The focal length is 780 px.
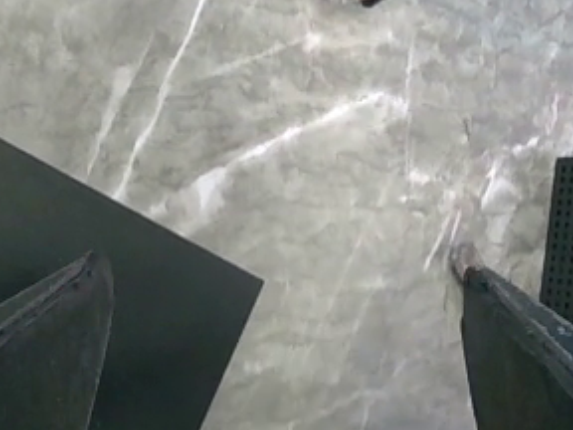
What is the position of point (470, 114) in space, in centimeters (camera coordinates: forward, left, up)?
(31.7, -7.6, 4.1)

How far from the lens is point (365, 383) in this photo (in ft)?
0.952

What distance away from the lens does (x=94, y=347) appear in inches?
5.65

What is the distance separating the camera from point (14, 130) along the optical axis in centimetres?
21.8

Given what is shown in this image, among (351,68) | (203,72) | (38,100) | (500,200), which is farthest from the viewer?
(500,200)

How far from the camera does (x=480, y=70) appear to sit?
1.047 feet

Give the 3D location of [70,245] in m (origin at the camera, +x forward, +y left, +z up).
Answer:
(0.203, 0.055, -0.008)

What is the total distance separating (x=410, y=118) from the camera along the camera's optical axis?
299 mm

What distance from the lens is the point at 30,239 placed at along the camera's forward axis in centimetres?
19.7

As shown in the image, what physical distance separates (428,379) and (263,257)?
0.304 ft

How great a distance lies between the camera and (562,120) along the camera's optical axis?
349 millimetres

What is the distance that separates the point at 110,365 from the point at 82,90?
79 millimetres

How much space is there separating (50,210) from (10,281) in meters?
0.020

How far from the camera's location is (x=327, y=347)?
11.03 inches

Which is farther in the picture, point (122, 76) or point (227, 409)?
point (227, 409)

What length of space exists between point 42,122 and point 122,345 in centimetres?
6.7

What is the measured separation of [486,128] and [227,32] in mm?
126

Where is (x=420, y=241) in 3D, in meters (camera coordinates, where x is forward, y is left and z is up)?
(0.303, -0.053, -0.010)

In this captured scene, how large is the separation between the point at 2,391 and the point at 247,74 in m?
0.173

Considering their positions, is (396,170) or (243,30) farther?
(396,170)

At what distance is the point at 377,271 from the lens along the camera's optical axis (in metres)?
0.292

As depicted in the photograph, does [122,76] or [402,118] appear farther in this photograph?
[402,118]

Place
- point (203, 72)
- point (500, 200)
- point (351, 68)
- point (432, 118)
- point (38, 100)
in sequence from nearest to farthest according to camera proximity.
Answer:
point (38, 100) < point (203, 72) < point (351, 68) < point (432, 118) < point (500, 200)
